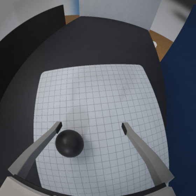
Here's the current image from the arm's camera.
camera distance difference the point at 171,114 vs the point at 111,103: 24 cm.
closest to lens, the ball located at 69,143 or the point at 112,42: The ball located at 69,143.
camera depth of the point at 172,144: 35 cm.
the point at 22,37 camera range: 31 cm.
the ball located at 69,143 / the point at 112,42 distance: 40 cm.
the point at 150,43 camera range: 39 cm.
